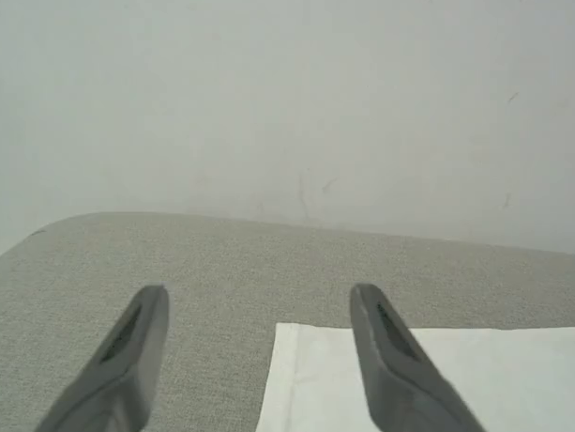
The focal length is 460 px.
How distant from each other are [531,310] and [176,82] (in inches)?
18.52

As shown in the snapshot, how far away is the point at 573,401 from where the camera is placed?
264mm

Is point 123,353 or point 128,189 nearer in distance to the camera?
point 123,353

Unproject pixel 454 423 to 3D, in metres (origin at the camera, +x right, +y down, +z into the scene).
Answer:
(0.024, 0.030, 0.066)

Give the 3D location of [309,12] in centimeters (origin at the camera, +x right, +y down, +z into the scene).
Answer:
(2.4, -22.9, 52.7)

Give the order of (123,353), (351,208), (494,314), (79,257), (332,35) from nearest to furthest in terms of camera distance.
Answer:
(123,353)
(494,314)
(79,257)
(332,35)
(351,208)

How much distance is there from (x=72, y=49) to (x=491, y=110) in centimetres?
52.3

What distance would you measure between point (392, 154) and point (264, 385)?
393mm

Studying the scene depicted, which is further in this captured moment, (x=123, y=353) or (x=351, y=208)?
(x=351, y=208)

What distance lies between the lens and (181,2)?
1.771 ft

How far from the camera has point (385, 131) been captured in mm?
582

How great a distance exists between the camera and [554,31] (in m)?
0.502

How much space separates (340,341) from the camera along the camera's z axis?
0.311m

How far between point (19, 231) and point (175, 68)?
0.408 metres

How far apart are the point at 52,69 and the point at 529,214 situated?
65.6cm

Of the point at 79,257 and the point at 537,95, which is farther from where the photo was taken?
the point at 537,95

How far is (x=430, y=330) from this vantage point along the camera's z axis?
32.0 cm

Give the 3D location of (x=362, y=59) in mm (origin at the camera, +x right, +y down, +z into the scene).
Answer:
(87, -182, 544)

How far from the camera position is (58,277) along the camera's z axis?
39.8cm

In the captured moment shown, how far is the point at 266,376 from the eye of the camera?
0.938ft

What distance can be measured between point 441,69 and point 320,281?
31.1cm

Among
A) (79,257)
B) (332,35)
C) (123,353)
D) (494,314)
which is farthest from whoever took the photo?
(332,35)

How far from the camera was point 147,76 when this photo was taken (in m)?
0.589
